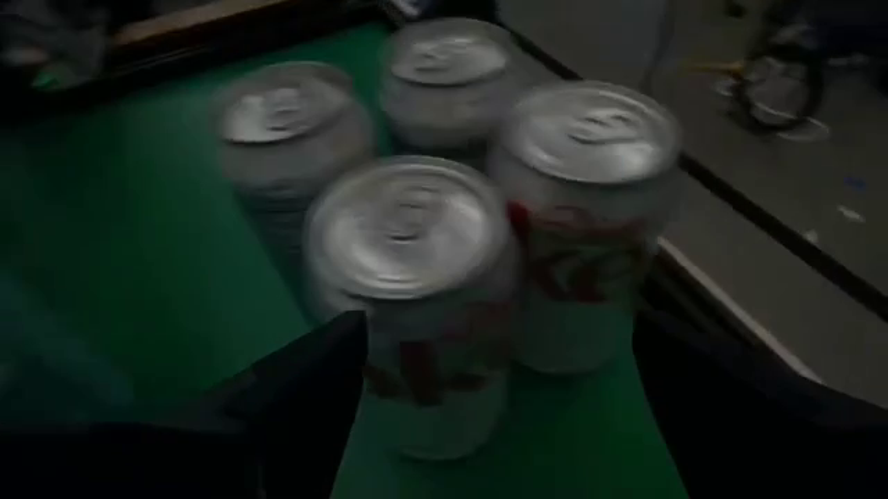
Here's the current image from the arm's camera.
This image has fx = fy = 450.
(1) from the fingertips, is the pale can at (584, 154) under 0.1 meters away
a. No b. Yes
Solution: b.
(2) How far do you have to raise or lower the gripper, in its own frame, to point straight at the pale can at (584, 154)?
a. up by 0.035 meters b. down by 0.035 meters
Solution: a.
